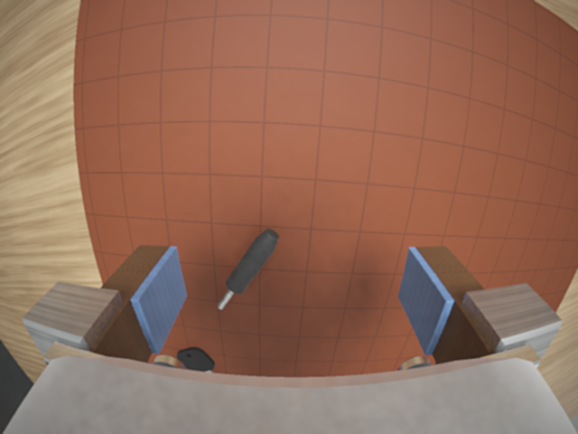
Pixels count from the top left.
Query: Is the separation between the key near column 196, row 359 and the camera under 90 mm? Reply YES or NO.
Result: NO.
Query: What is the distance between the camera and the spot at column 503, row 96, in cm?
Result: 10.9 cm.
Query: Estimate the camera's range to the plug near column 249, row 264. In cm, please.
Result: 13.3 cm.
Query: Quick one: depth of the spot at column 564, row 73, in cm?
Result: 9.8 cm.
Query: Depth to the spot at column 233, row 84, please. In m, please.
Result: 0.112 m.
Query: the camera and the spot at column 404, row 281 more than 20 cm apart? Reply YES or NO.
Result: NO.
